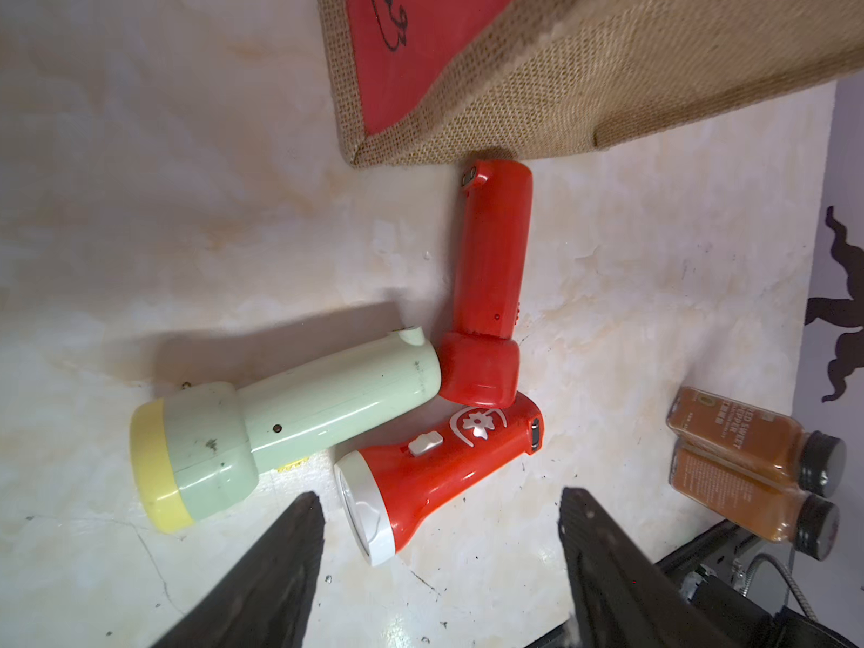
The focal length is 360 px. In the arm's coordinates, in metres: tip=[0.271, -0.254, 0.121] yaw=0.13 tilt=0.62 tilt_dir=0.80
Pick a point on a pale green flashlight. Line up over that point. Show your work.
Pale green flashlight: at (318, 409)
Going straight down, the gripper lands at: (357, 421)
Offset right in the image ≈ -0.016 m
Offset up in the image ≈ 0.008 m
Image right, in the arm's axes = (cos(yaw), sin(yaw)) = (cos(0.13), sin(0.13)) = (0.992, 0.130)
Image up, in the arm's axes = (-sin(yaw), cos(yaw)) = (-0.130, 0.992)
Move = offset right × image right + offset up × image up = -0.016 × (0.992, 0.130) + 0.008 × (-0.130, 0.992) = (-0.017, 0.006) m
Goal = tip + move = (0.271, -0.254) + (-0.017, 0.006) = (0.254, -0.248) m
Distance to move = √((-0.017)² + 0.006²) = 0.018 m
Already lined up (within 0.02 m)? 0.018 < 0.02, so yes
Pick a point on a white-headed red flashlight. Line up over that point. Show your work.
White-headed red flashlight: at (437, 471)
Going straight down, the gripper lands at: (357, 421)
Offset right in the image ≈ 0.039 m
Offset up in the image ≈ -0.031 m
Image right, in the arm's axes = (cos(yaw), sin(yaw)) = (cos(0.13), sin(0.13)) = (0.992, 0.130)
Image up, in the arm's axes = (-sin(yaw), cos(yaw)) = (-0.130, 0.992)
Move = offset right × image right + offset up × image up = 0.039 × (0.992, 0.130) + (-0.031) × (-0.130, 0.992) = (0.043, -0.026) m
Goal = tip + move = (0.271, -0.254) + (0.043, -0.026) = (0.314, -0.280) m
Distance to move = √(0.043² + (-0.026)²) = 0.050 m
Already lined up (within 0.02 m)? 0.050 ≥ 0.02, so no
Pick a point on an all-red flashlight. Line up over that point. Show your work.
All-red flashlight: at (492, 263)
Going straight down, the gripper lands at: (357, 421)
Offset right in the image ≈ 0.074 m
Offset up in the image ≈ 0.064 m
Image right, in the arm's axes = (cos(yaw), sin(yaw)) = (cos(0.13), sin(0.13)) = (0.992, 0.130)
Image up, in the arm's axes = (-sin(yaw), cos(yaw)) = (-0.130, 0.992)
Move = offset right × image right + offset up × image up = 0.074 × (0.992, 0.130) + 0.064 × (-0.130, 0.992) = (0.065, 0.073) m
Goal = tip + move = (0.271, -0.254) + (0.065, 0.073) = (0.336, -0.181) m
Distance to move = √(0.065² + 0.073²) = 0.098 m
Already lined up (within 0.02 m)? 0.098 ≥ 0.02, so no
